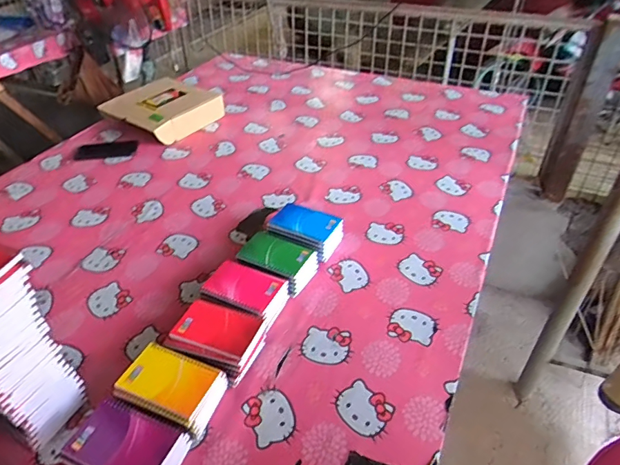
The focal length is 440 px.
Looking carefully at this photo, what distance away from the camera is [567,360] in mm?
1568

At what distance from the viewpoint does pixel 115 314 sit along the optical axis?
32.45 inches

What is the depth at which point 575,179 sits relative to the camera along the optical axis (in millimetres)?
2035

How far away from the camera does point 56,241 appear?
995 mm

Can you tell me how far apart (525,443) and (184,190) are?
150.4cm

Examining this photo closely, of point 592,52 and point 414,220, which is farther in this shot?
point 592,52

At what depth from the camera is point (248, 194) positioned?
3.715 ft

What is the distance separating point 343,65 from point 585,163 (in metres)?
1.18

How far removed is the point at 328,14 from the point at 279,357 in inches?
58.77

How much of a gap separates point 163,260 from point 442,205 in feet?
2.19

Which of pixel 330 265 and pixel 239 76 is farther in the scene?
pixel 239 76

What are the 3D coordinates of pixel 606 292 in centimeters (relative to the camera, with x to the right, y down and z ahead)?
(138.2, 28.2, 207.3)

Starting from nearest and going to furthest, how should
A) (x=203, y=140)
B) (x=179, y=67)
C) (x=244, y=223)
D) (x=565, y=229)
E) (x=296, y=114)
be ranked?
(x=244, y=223)
(x=203, y=140)
(x=296, y=114)
(x=565, y=229)
(x=179, y=67)

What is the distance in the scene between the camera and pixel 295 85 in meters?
1.71

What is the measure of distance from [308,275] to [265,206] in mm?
288

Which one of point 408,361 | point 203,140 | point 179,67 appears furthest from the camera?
point 179,67

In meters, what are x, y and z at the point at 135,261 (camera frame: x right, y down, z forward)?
(-0.368, 0.061, 0.939)

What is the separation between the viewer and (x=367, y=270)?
911 mm

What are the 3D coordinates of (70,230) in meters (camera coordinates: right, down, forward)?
(-0.552, -0.006, 1.027)

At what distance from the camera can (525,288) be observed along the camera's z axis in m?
2.15

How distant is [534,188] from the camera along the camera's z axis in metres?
1.89

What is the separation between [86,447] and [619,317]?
224.4 centimetres

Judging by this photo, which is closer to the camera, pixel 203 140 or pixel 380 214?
pixel 380 214
